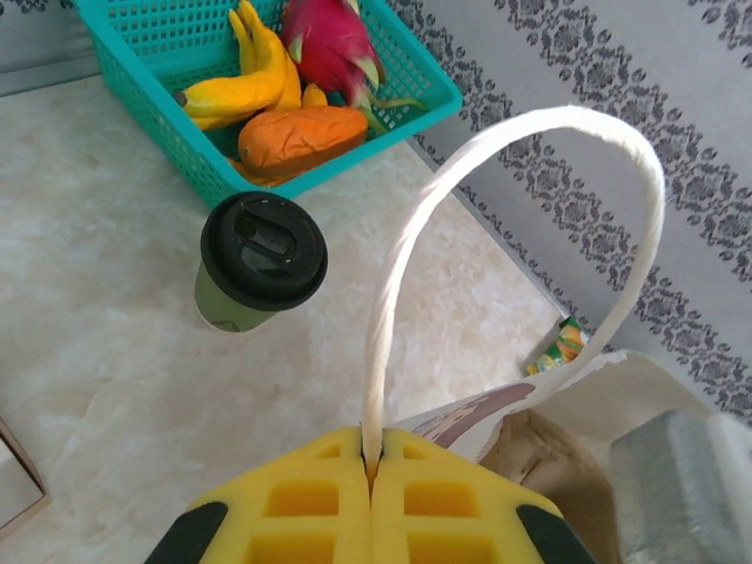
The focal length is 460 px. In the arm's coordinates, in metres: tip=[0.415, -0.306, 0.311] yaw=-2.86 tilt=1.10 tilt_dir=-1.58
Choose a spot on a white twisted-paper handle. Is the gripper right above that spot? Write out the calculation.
White twisted-paper handle: pixel (395, 264)
Where the gripper would land: (156, 538)
Offset right in the picture: about -0.013 m (measured parallel to the ground, though from here the point appears right of the landing spot)
Offset up in the picture: about 0.023 m
Picture right, in the arm's axes = (cos(yaw), sin(yaw)) = (cos(-2.86), sin(-2.86)) = (-0.961, -0.278)
Picture up, in the arm's axes = (-sin(yaw), cos(yaw)) = (0.278, -0.961)
Move = offset right * picture right + offset up * picture up = -0.013 * (-0.961, -0.278) + 0.023 * (0.278, -0.961) = (0.019, -0.018) m
New position = tip + move = (0.415, -0.306) + (0.019, -0.018) = (0.434, -0.324) m
Distance to move = sqrt(0.019^2 + (-0.018)^2) = 0.026 m
Lined up (within 0.02 m)? 0.026 >= 0.02, so no
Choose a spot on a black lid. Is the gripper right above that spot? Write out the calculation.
Black lid: pixel (262, 246)
Where the gripper would land: (156, 538)
Offset right in the picture: about 0.009 m
Offset up in the picture: about 0.164 m
Picture right, in the arm's axes = (cos(yaw), sin(yaw)) = (cos(-2.86), sin(-2.86)) = (-0.961, -0.278)
Picture up, in the arm's axes = (-sin(yaw), cos(yaw)) = (0.278, -0.961)
Move = offset right * picture right + offset up * picture up = 0.009 * (-0.961, -0.278) + 0.164 * (0.278, -0.961) = (0.037, -0.160) m
New position = tip + move = (0.415, -0.306) + (0.037, -0.160) = (0.452, -0.466) m
Distance to move = sqrt(0.037^2 + (-0.160)^2) = 0.164 m
Lined up (within 0.02 m)? 0.164 >= 0.02, so no
